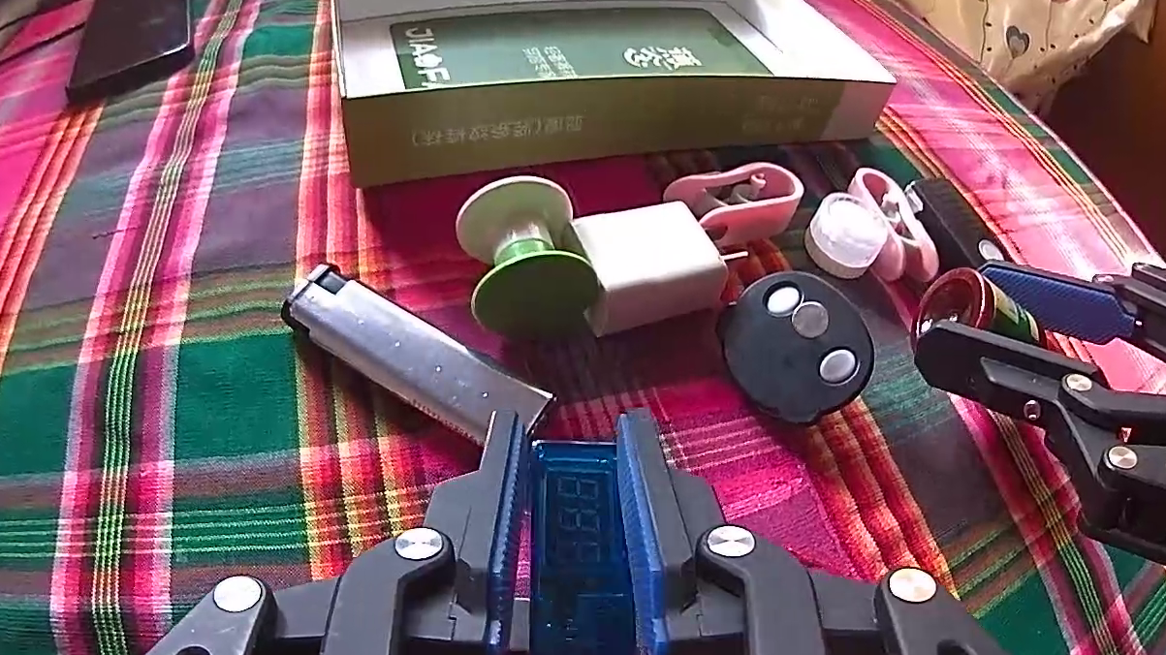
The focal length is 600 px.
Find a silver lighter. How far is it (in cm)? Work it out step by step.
Position in the image: (412, 349)
Edge pixels: (392, 394), (433, 324)
Size in pixels = sqrt((433 - 392)**2 + (394 - 324)**2) = 81 px
True size ~ 2.1 cm
Depth = focal length * true size / size in pixels = 600 * 2.1 / 81 = 15.6 cm
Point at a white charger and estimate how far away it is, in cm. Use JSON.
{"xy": [649, 266], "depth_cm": 16.3}
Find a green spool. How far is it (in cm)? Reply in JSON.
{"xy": [533, 262], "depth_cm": 14.5}
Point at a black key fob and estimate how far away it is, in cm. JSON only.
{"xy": [800, 358], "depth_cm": 15.3}
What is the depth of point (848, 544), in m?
0.133
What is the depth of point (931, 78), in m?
0.341
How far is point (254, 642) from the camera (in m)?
0.056
